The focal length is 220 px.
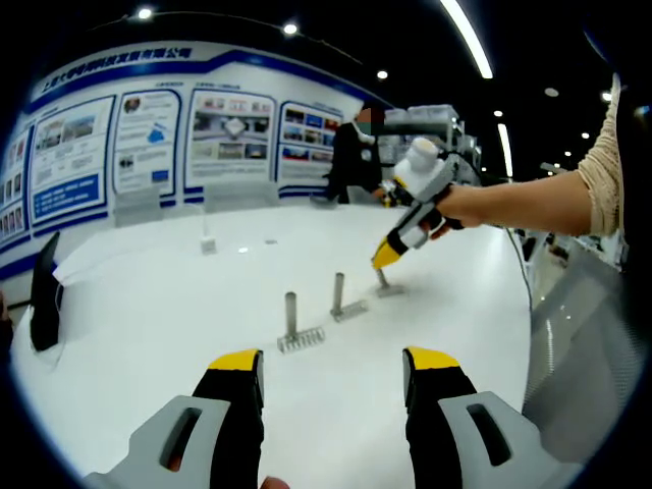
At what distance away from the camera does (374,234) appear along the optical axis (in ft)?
2.33

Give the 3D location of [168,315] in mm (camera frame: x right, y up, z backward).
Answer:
(-219, -89, -225)

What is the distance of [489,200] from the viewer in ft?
0.70

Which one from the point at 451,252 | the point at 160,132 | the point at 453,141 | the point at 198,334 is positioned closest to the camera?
the point at 198,334

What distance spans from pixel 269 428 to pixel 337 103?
3.15 meters

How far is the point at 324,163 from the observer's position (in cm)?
264.2

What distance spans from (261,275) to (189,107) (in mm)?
2101

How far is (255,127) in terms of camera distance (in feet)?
6.29

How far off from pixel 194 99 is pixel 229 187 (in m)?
1.39

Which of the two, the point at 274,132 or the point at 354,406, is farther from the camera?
the point at 274,132

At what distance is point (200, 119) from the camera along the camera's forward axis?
1.51m

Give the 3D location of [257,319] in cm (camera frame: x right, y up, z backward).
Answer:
(-9.2, -8.9, -25.5)

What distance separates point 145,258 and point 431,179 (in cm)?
59.9

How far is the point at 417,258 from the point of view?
517 millimetres

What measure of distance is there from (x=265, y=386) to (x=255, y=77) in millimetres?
2588

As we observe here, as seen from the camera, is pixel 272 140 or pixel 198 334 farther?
pixel 272 140

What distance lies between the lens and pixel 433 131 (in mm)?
2132

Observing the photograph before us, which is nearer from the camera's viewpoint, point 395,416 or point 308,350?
point 395,416

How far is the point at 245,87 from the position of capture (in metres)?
1.66

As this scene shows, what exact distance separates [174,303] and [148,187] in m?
1.94

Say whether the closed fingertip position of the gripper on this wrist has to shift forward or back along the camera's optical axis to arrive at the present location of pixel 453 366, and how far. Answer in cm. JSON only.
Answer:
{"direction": "back", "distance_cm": 4.2}

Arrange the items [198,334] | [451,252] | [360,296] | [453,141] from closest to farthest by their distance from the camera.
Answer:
1. [198,334]
2. [360,296]
3. [451,252]
4. [453,141]

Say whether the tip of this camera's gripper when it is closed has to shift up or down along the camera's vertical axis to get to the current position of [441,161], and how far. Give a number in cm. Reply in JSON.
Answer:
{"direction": "up", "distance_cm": 17.6}

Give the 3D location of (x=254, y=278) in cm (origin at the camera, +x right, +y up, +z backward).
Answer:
(-13.1, -5.0, -35.9)

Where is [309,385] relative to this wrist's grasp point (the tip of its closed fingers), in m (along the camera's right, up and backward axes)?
(-0.022, -0.065, -0.053)

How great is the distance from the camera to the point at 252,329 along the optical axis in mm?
234

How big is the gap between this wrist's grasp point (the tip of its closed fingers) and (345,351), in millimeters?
112
